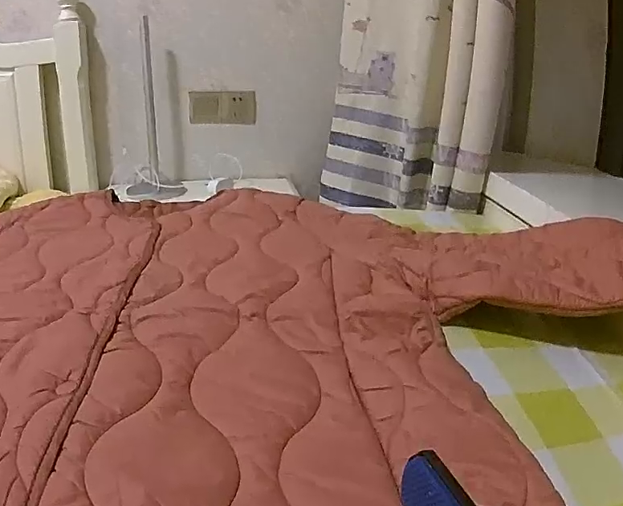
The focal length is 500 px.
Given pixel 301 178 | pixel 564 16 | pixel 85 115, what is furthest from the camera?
pixel 301 178

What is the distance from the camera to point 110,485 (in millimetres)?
184

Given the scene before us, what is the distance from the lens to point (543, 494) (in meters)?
0.202

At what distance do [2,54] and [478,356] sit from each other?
4.390 ft

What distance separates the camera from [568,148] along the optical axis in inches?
37.42

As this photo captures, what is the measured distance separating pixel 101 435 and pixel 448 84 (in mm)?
689

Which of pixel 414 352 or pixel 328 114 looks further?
pixel 328 114

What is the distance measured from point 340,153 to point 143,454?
0.981m

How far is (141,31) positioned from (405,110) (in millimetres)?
725

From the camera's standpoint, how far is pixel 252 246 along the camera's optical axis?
1.412 ft

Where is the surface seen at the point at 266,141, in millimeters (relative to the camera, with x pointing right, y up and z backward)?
(-119, 315, -1375)

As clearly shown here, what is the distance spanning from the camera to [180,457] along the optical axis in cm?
20.6

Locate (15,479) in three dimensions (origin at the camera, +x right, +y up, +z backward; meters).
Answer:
(-0.131, -0.101, -0.176)

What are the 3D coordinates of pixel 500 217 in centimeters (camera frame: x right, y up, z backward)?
(28.3, 5.9, -69.8)

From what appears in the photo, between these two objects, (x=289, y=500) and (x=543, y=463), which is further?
(x=543, y=463)

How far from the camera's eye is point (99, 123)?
49.53 inches

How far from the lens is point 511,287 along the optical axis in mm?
402

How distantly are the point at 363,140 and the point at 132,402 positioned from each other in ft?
3.072

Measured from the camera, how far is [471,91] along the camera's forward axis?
0.690 meters

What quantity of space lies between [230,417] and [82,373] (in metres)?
0.094

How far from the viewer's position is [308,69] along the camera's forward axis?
1.324 m

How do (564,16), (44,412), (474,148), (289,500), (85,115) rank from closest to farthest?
(289,500) < (44,412) < (474,148) < (564,16) < (85,115)
